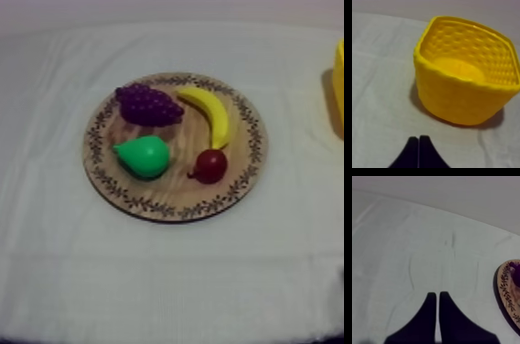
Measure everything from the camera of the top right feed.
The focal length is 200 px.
Does the basket at (453, 97) fit in 20 centimeters of space side to side?
[a] Yes
[b] No
[a]
